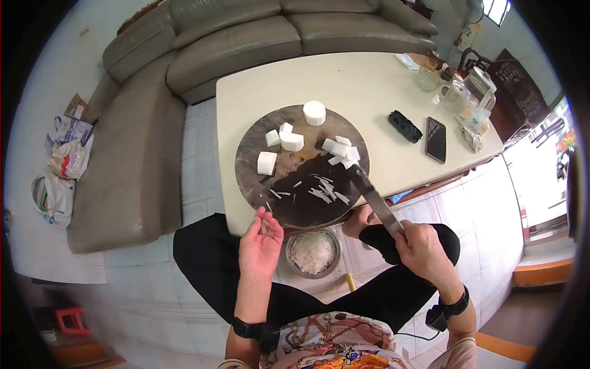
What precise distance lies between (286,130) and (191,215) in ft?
2.544

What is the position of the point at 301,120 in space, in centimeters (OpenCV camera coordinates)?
(1.9, -18.6, 44.8)

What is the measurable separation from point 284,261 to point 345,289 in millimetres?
321

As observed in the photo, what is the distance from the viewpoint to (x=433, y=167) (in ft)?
1.414

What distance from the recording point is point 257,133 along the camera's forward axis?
0.446 meters

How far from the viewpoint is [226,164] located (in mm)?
477

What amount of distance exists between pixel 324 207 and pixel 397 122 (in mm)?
337

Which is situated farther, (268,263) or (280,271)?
(280,271)

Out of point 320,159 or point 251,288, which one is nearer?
point 251,288

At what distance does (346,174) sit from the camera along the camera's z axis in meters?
0.401

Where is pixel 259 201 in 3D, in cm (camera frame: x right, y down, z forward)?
(-7.2, 1.4, 39.8)

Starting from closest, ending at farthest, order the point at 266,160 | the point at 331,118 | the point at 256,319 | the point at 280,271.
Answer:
1. the point at 256,319
2. the point at 266,160
3. the point at 331,118
4. the point at 280,271

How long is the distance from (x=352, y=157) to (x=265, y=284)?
31.5 cm

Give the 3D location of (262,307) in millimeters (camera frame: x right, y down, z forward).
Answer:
(-56, 202, 294)

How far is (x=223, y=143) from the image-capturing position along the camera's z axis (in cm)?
49.8

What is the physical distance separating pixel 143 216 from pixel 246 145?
54.2cm

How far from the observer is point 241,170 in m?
0.420

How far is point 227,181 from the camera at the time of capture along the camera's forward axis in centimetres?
46.3

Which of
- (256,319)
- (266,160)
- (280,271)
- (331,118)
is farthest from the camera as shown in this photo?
(280,271)

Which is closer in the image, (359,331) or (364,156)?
(359,331)

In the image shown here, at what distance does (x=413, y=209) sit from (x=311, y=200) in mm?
784

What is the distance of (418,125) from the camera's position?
47.6 cm

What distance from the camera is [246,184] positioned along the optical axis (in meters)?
0.410
